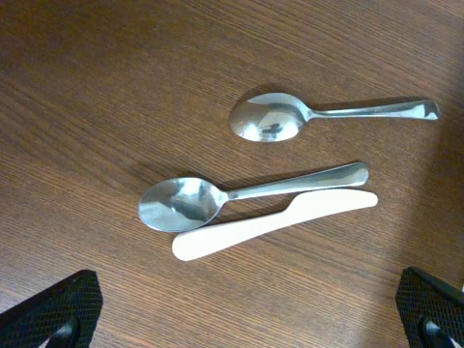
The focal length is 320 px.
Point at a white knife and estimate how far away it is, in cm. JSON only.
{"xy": [197, 243], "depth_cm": 24.7}
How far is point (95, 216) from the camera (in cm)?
24.6
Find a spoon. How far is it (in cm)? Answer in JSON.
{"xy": [271, 117], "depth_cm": 26.5}
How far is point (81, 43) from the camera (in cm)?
26.3
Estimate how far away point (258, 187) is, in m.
0.26
